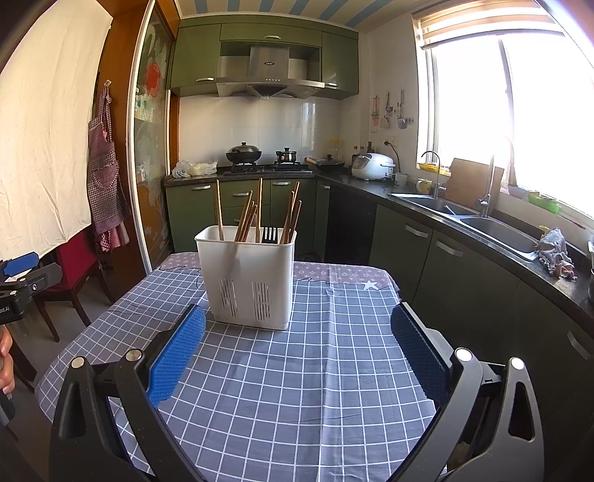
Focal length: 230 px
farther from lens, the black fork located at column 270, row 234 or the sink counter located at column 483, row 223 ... the sink counter
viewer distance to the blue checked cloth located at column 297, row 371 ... 28.1 cm
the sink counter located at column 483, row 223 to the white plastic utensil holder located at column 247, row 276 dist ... 104.1 cm
